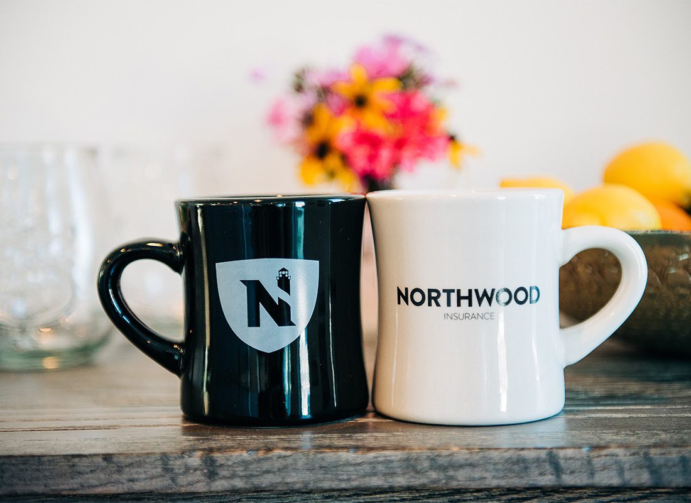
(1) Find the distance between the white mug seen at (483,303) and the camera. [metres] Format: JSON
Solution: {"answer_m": 0.429}
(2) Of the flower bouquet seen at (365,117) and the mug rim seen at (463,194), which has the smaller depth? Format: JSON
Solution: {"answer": "mug rim"}
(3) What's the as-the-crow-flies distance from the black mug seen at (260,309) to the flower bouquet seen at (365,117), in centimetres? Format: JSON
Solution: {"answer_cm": 30.0}
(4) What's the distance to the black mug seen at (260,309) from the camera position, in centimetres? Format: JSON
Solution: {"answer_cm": 43.1}
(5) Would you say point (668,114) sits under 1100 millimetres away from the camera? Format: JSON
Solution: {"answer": true}
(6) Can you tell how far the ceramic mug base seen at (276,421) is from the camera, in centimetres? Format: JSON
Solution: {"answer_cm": 43.4}
